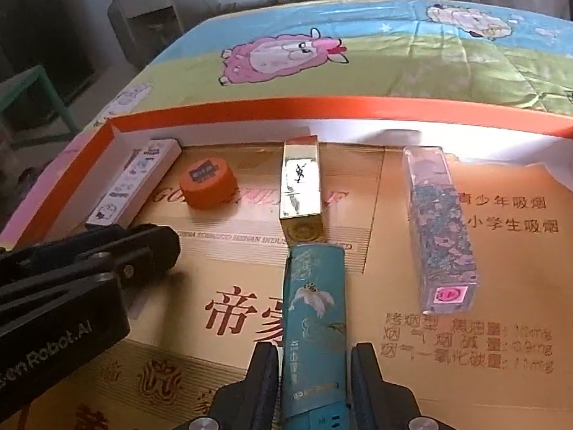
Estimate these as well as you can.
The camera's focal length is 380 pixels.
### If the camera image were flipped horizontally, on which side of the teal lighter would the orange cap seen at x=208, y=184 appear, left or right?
Right.

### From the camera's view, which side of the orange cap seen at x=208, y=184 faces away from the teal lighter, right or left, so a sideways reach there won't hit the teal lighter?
Left.

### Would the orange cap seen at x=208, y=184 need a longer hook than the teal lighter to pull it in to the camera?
Yes.

